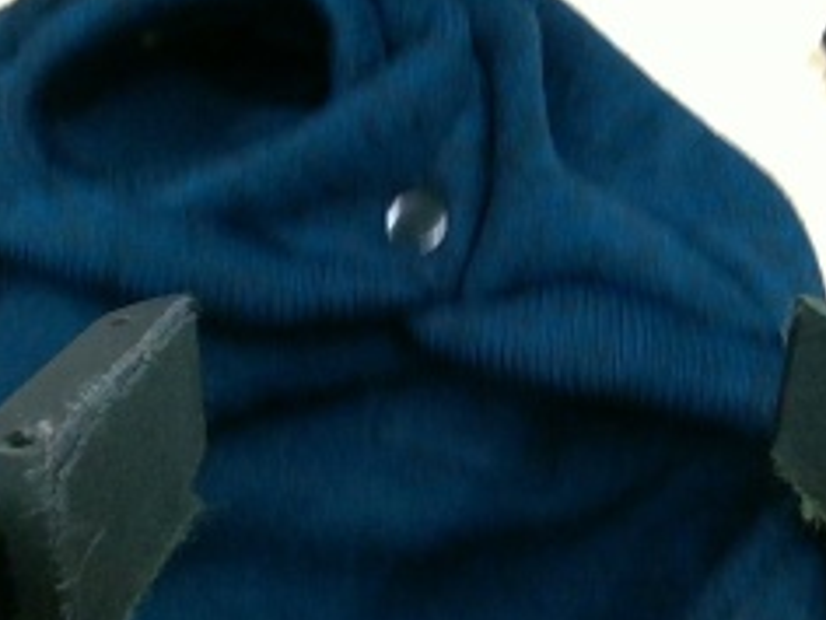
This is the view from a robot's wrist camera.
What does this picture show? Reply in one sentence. A close-up of crumpled blue ribbed fabric with a shiny round snap on it, seen between two dark gripper fingers against a pale background.
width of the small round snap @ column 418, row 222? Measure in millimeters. 11 millimetres
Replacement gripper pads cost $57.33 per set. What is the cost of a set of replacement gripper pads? $57.33 per set
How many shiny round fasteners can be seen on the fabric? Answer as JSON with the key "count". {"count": 1}
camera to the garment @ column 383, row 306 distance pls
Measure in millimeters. 137 millimetres
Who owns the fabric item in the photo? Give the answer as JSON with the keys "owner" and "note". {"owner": null, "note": "The photo can't show who owns it."}
